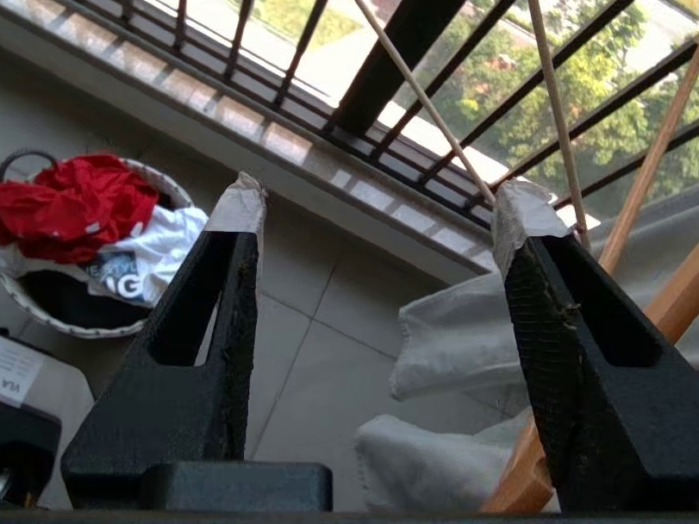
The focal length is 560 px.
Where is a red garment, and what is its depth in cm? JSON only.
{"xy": [63, 215], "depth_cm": 96.5}
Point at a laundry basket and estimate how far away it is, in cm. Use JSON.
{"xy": [174, 197], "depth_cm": 116.2}
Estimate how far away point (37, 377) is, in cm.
102.7
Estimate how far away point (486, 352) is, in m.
0.799
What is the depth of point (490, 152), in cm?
120.4
